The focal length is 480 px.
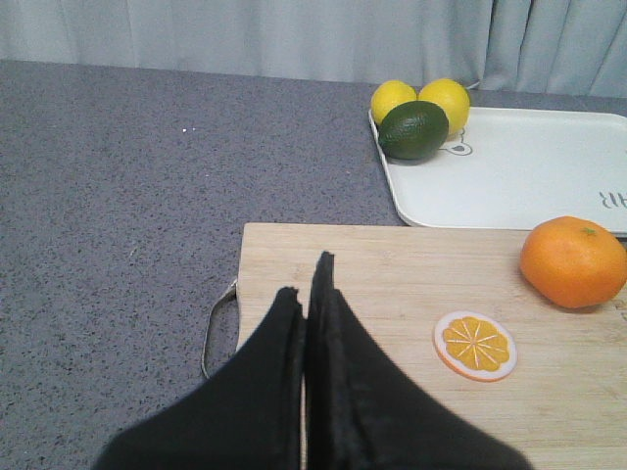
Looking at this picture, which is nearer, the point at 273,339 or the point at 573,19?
the point at 273,339

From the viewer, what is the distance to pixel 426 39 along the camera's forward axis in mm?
707

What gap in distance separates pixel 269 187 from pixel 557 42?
514 mm

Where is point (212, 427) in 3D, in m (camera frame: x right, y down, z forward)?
(-0.013, 0.027, 0.061)

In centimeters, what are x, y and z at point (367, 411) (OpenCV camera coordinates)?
(0.7, 2.8, 6.7)

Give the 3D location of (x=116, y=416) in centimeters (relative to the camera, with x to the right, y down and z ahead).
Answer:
(-12.2, 12.5, 29.8)

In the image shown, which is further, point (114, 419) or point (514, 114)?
point (514, 114)

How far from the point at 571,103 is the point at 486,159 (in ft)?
0.895

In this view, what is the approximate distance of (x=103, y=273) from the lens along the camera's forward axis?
391 mm

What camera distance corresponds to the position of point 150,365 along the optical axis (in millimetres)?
328

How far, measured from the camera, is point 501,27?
2.273ft

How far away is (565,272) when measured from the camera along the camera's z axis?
1.170 feet

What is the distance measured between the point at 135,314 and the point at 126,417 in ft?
0.269

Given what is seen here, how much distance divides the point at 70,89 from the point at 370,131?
402mm

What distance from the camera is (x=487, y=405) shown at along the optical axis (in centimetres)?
30.9

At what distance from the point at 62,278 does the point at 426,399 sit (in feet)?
1.244

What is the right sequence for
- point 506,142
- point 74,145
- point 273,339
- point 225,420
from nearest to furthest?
point 225,420, point 273,339, point 74,145, point 506,142

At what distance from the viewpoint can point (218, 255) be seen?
41.7cm

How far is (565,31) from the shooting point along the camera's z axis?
710mm

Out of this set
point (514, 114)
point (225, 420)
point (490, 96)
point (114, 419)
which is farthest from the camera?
point (490, 96)

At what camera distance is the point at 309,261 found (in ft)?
1.299

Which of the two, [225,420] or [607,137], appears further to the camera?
[607,137]

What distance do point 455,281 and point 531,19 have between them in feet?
1.623
